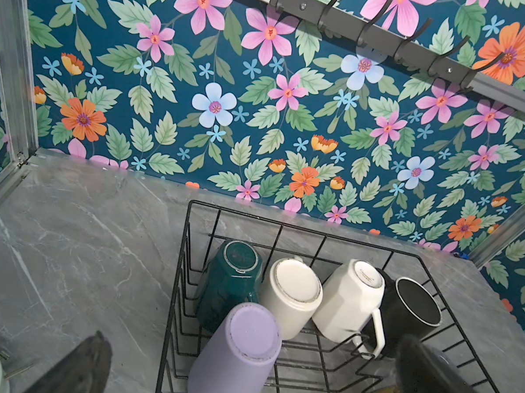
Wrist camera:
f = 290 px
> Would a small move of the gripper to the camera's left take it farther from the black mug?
Yes
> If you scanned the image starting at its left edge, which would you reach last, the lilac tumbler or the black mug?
The black mug
